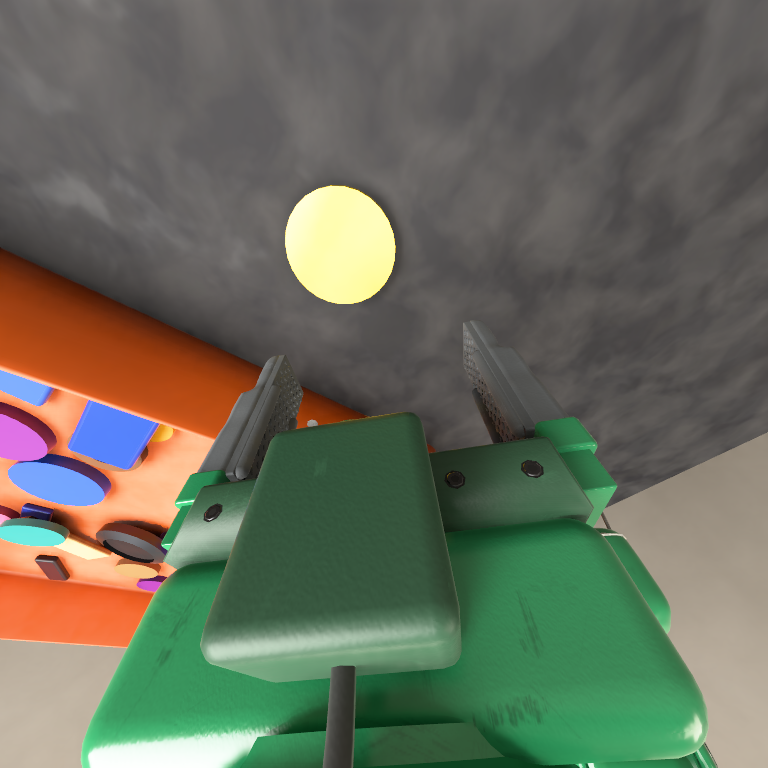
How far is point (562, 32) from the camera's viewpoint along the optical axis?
14.2 cm

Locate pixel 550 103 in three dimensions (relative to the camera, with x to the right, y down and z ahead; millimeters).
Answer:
(93, -156, 158)

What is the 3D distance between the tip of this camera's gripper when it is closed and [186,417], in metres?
0.131

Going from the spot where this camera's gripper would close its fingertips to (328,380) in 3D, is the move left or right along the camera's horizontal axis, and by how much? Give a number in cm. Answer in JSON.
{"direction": "left", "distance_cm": 4.9}

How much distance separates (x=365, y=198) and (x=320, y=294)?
0.070 meters

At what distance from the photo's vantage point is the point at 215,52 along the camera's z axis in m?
0.142

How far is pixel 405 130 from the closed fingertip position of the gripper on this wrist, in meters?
0.133

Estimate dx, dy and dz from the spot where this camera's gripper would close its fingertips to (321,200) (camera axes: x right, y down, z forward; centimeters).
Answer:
(-3.5, -9.9, 1.6)

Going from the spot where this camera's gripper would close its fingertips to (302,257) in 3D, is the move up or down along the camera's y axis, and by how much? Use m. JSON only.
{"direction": "up", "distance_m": 0.073}

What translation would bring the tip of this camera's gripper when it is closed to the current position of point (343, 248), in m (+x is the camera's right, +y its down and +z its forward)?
(-0.024, -0.078, 0.034)

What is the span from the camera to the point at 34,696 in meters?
1.148

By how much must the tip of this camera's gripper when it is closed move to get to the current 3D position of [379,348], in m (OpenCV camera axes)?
(0.000, -0.018, 0.093)

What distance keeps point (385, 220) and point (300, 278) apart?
0.071 meters

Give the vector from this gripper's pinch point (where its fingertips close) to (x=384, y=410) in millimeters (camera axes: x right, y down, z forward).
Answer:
(4, 41, 140)

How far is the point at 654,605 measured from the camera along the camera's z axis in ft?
1.340

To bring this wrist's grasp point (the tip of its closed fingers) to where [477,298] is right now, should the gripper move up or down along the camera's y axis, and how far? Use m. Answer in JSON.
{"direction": "up", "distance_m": 0.055}

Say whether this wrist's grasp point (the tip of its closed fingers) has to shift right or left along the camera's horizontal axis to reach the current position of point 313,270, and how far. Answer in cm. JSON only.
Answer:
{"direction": "left", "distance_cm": 4.6}

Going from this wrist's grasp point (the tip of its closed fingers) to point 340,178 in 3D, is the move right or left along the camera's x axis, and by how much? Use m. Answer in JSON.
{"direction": "left", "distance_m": 0.023}

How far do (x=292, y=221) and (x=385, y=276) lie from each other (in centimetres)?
6.9

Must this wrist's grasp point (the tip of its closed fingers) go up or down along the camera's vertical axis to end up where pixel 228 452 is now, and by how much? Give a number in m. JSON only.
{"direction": "down", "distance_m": 0.038}
